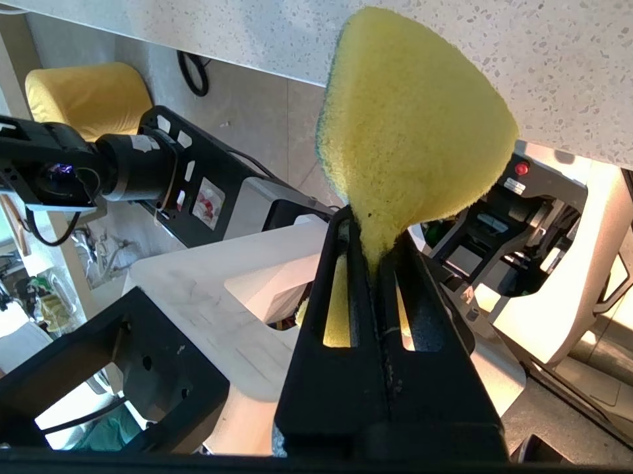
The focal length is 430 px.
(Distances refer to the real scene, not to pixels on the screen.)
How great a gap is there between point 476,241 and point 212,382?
34.98 inches

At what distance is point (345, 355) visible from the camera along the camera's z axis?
0.281ft

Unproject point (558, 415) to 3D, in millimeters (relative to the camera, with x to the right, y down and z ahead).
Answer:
(208, 154, 357)

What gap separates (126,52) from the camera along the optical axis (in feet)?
7.387

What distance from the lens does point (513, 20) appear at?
0.254 metres

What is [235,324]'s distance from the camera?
0.273 meters

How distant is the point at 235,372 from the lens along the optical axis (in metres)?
0.239

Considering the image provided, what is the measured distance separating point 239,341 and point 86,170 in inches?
13.33

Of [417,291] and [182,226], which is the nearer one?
[417,291]

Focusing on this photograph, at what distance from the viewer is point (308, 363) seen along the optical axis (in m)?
0.085

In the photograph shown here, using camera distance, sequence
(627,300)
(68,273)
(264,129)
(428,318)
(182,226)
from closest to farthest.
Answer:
(428,318), (182,226), (627,300), (68,273), (264,129)

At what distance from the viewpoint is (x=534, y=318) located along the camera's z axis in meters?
1.026

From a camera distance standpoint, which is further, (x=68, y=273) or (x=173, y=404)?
(x=68, y=273)

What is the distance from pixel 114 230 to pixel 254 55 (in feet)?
11.402

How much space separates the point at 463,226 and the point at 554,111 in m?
0.781

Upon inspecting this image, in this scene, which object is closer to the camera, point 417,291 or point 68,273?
point 417,291

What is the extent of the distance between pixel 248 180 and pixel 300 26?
0.204 metres

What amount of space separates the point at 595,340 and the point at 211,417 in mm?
1281

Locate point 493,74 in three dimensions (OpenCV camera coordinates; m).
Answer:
(0.115, -0.106, 0.274)

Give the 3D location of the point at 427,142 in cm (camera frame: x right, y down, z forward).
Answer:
(2.7, -2.3, 10.2)

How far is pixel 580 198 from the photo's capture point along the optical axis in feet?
2.643

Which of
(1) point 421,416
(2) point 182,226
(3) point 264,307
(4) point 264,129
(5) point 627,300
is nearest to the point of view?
(1) point 421,416

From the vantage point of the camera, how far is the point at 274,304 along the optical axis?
15.43 inches
